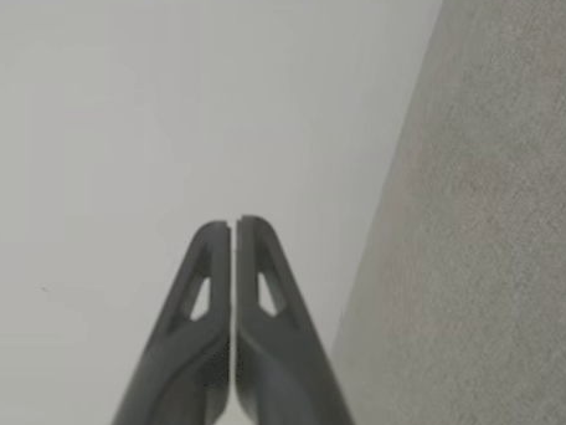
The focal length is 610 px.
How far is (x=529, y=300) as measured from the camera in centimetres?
26.2

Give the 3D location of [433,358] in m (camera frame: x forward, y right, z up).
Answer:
(0.353, 0.080, -0.078)

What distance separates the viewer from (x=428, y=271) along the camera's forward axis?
14.39 inches

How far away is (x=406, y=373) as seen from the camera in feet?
1.29

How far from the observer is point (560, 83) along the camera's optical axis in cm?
24.7

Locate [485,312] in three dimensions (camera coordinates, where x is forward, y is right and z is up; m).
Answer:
(0.296, 0.091, -0.045)

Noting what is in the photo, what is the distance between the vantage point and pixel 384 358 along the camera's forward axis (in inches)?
17.13

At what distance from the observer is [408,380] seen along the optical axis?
0.39 meters

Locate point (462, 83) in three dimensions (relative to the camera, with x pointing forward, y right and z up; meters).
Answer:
(0.335, 0.097, 0.070)

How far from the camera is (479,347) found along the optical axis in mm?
300

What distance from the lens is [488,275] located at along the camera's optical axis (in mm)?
295

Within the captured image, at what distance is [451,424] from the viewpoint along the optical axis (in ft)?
1.08

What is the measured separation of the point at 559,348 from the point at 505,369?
0.04 meters
